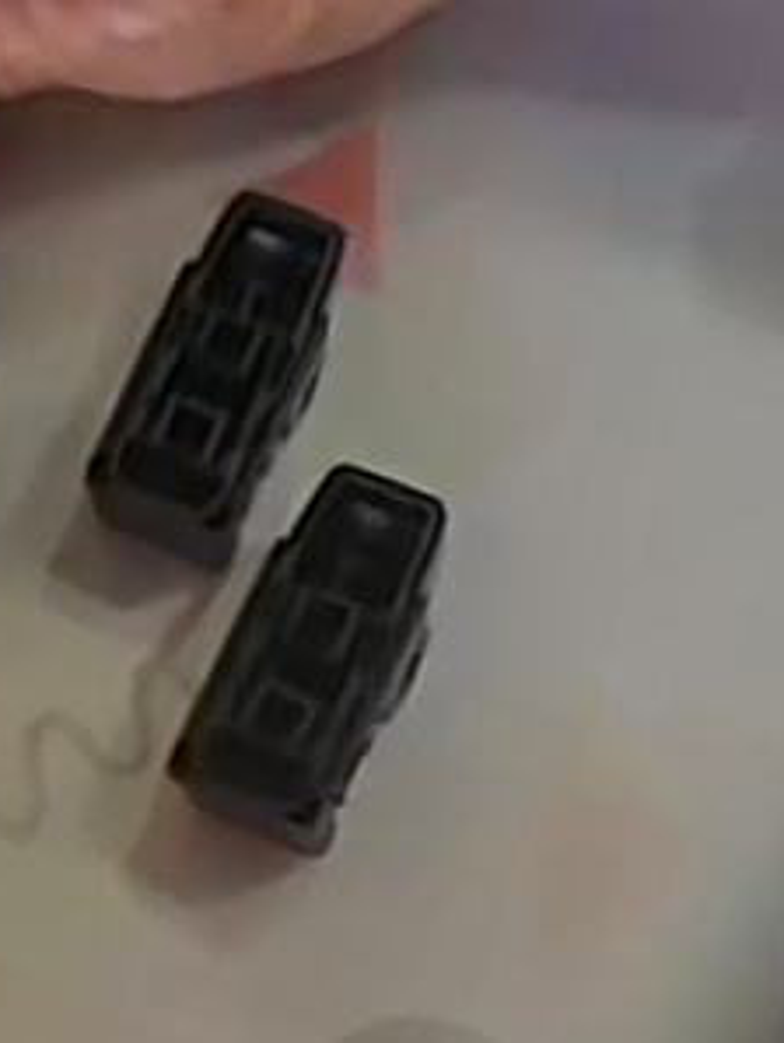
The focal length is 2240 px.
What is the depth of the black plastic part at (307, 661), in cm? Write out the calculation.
Edge pixels: (410, 486), (240, 826)
Real size: about 5.3 cm
Apparent size = sqrt((410 - 240)^2 + (826 - 486)^2) = 380 px
Distance = focal length * real size / apparent size = 2240 * 5.3 / 380 = 31.2 cm
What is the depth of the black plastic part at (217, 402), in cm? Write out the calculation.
Edge pixels: (307, 209), (143, 541)
Real size: about 5.4 cm
Apparent size = sqrt((307 - 143)^2 + (541 - 209)^2) = 370 px
Distance = focal length * real size / apparent size = 2240 * 5.4 / 370 = 32.7 cm
